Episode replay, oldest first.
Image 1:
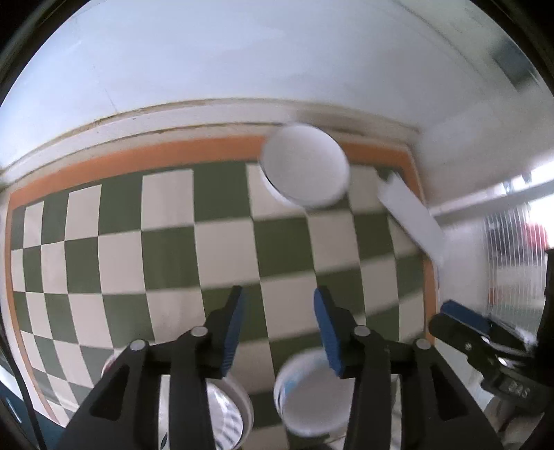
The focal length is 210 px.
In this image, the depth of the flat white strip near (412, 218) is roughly 33.4 cm.
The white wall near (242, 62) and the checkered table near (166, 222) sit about 22.4 cm from each other.
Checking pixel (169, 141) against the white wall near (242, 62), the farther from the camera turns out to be pixel (169, 141).
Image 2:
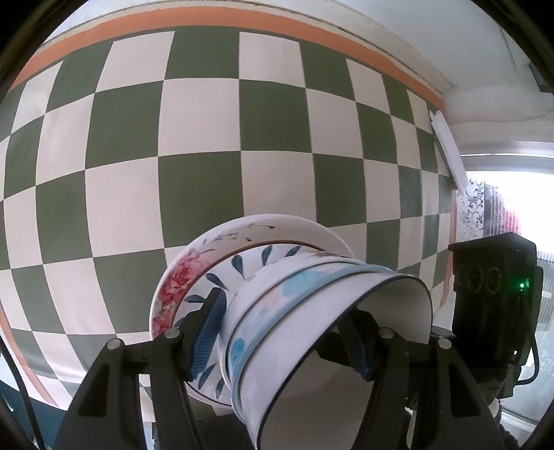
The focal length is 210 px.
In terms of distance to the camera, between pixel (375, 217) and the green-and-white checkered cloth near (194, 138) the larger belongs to pixel (375, 217).
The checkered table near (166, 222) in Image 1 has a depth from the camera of 24.5 cm.
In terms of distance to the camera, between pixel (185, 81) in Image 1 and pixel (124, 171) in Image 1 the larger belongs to pixel (124, 171) in Image 1.
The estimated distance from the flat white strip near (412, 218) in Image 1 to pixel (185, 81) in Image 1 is 42.4 cm.
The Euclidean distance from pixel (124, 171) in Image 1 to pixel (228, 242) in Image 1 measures 19.3 cm.
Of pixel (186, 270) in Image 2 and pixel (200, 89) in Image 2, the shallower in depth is pixel (186, 270) in Image 2.
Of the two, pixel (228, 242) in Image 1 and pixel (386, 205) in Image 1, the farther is pixel (386, 205) in Image 1.
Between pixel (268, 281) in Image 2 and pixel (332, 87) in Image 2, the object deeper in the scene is pixel (332, 87) in Image 2.
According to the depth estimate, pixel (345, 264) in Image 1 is 30.0 cm from the camera.
